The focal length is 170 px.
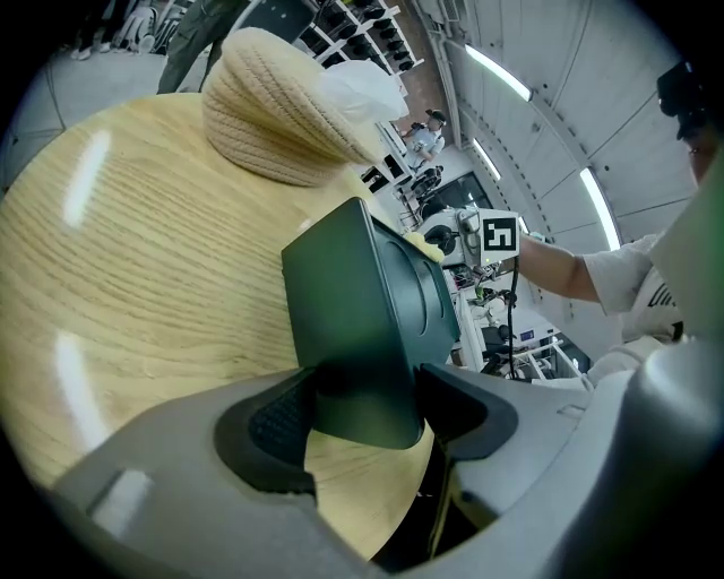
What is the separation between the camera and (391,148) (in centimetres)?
129.9

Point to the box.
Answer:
(368, 318)

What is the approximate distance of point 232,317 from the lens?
0.088m

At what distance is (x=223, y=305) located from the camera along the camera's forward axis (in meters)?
0.085

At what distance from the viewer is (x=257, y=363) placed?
95 mm
